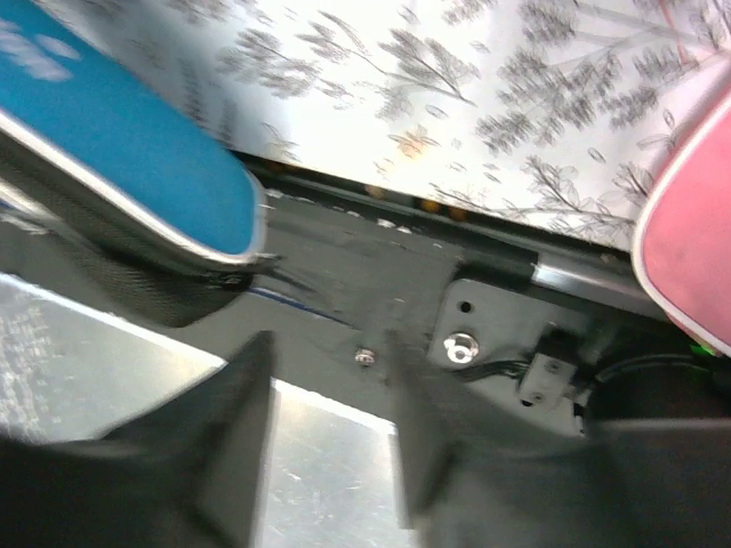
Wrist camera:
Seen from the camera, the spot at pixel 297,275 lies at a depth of 0.254 m.
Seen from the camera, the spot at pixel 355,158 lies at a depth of 0.217 m.
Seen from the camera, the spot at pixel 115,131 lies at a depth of 0.167 m.
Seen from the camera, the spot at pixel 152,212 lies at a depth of 0.163 m.
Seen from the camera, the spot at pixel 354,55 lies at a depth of 0.196 m.
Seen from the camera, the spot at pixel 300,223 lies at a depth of 0.240 m.
